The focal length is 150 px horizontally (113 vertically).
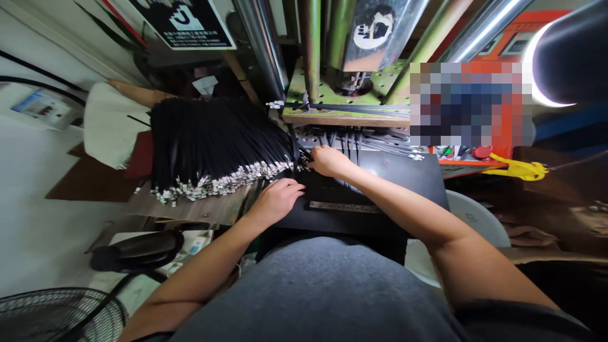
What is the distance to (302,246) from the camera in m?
0.249

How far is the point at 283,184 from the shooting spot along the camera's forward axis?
295 mm

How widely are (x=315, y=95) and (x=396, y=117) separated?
0.160 m

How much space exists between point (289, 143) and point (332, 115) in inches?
5.42

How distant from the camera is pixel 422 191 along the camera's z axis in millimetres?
337

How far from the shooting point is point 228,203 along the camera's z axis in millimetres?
333

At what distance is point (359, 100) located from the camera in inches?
11.77

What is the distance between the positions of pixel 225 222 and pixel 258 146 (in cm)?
23.0

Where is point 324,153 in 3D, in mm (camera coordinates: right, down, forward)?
(28, -41, 293)

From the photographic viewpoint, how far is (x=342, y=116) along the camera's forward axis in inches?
11.07

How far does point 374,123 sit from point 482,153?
1.221 ft

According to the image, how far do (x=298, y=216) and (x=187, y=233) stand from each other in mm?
804

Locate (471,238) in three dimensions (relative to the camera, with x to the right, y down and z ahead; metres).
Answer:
(0.211, 0.120, 0.193)

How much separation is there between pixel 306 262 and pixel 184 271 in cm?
19.6

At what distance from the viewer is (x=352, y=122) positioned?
0.959 feet

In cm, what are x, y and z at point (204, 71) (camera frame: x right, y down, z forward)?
(-59.8, -72.8, 83.5)

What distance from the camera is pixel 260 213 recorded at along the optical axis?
0.850ft

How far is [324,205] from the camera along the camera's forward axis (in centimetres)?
31.2
